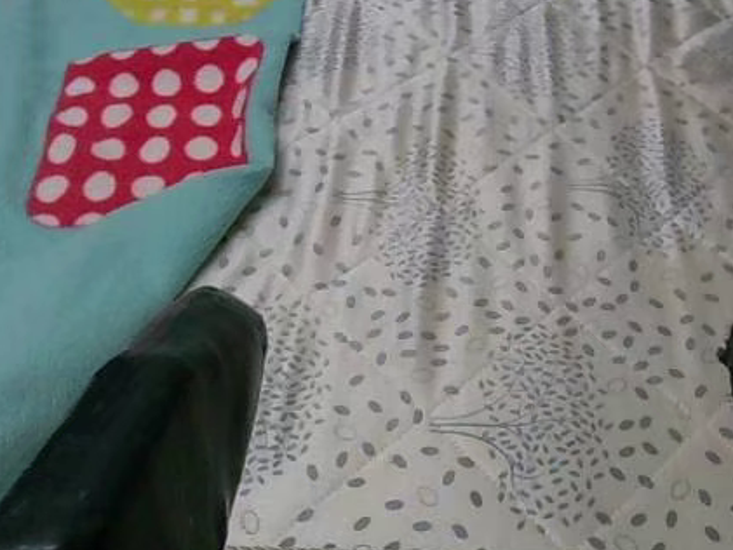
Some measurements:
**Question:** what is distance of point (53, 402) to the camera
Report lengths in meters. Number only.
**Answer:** 0.360

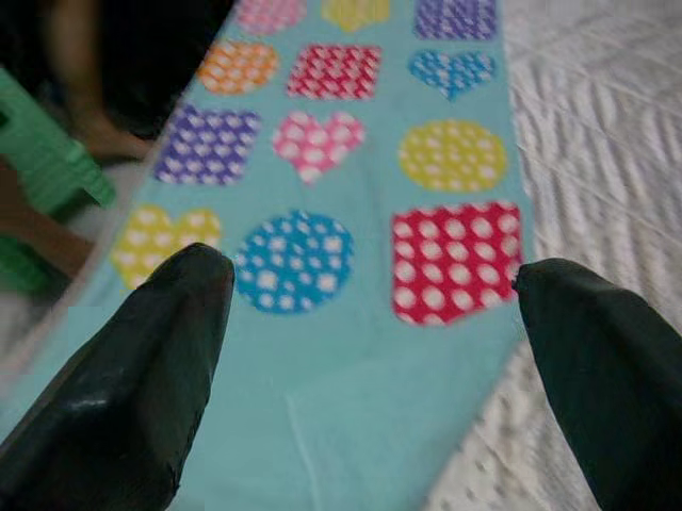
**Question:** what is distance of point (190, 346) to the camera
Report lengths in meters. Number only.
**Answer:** 0.074

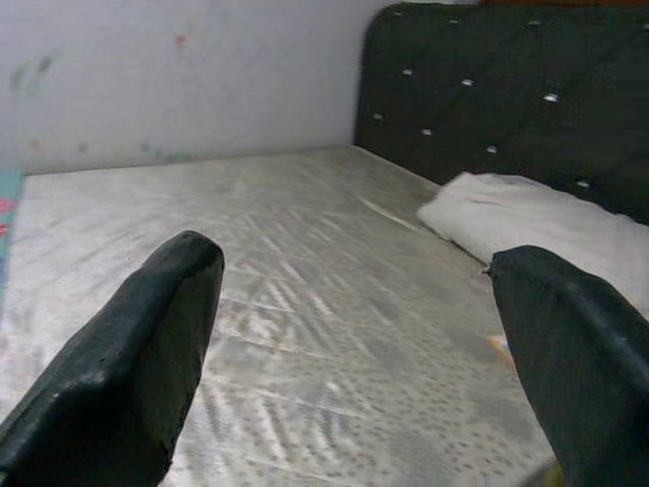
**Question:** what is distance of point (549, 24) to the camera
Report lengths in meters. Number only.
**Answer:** 1.059

